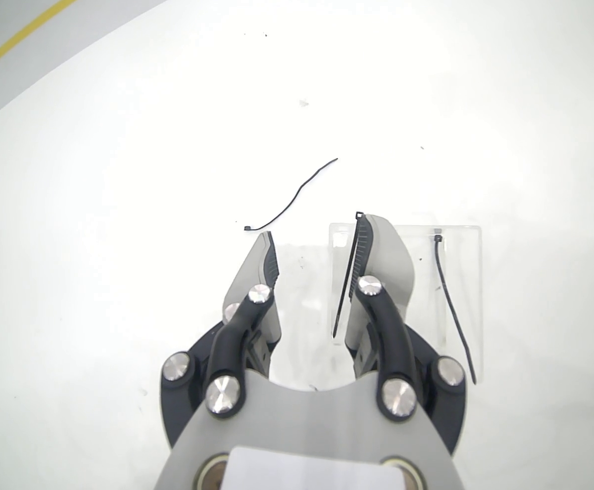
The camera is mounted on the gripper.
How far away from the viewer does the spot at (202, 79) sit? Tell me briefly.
The distance from the camera to the spot at (202, 79) is 21.3 cm.
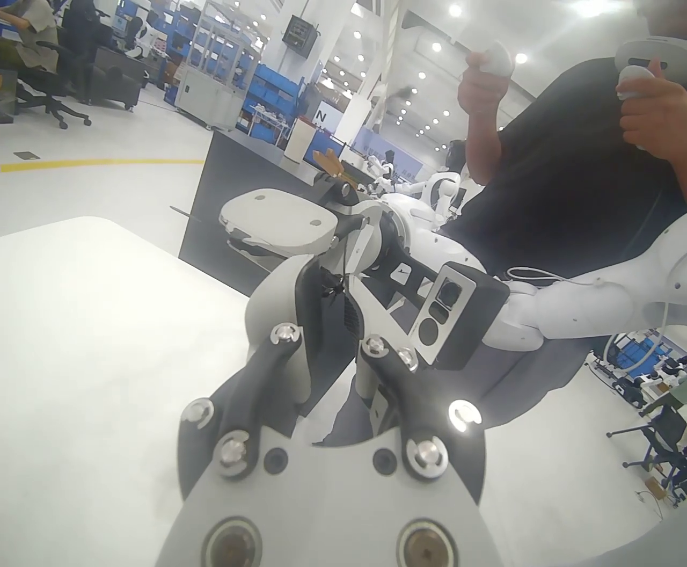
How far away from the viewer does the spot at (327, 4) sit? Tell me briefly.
The distance from the camera to the spot at (327, 4) is 489.8 cm.
